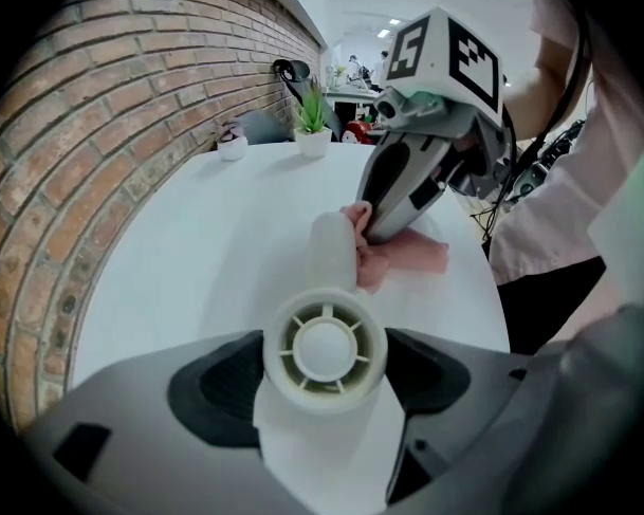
estimated depth of the cloth at 407,254 (cm): 13.8
closest to lens, the spot at pixel 396,279 or the spot at pixel 252,365: spot at pixel 252,365
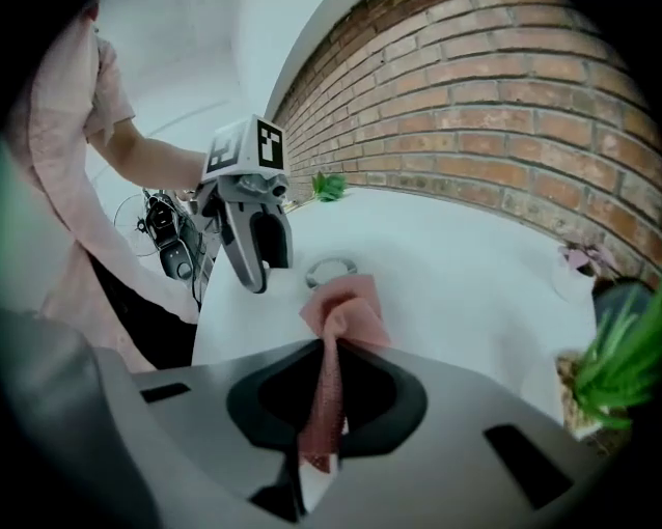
estimated depth of the pink cloth at 342,315 (cm): 11.8
closest to lens, the spot at pixel 310,203 or the spot at pixel 428,308: spot at pixel 428,308
